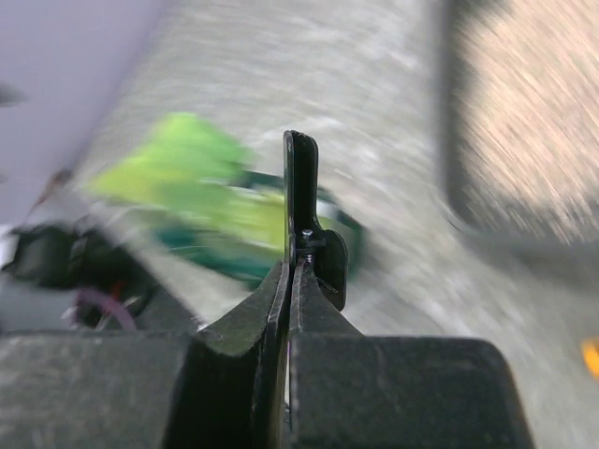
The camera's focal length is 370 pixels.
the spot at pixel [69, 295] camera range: 609 millimetres
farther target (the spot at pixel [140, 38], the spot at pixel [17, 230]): the spot at pixel [140, 38]
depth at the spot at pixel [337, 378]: 31 millimetres
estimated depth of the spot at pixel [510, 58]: 386 millimetres
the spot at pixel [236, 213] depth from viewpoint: 262 millimetres
